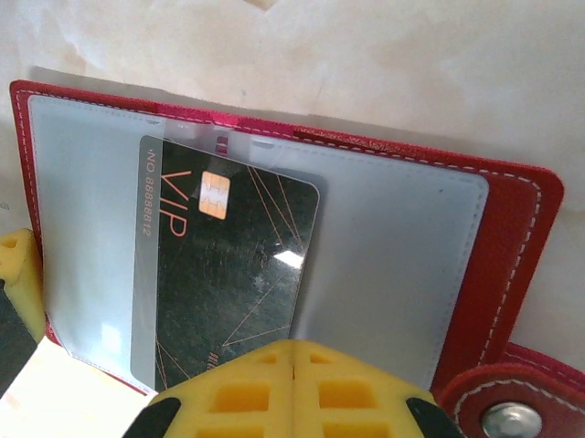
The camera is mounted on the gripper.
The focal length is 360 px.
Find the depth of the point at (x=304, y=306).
9.2 centimeters

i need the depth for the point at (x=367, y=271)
8.4 centimeters

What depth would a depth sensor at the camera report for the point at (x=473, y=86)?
7.5 centimeters

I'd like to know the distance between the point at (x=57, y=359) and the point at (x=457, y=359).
16.6 centimeters

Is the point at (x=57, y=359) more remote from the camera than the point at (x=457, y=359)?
yes

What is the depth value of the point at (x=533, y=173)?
7.1 centimeters

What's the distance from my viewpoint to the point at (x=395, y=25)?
7.8 centimeters

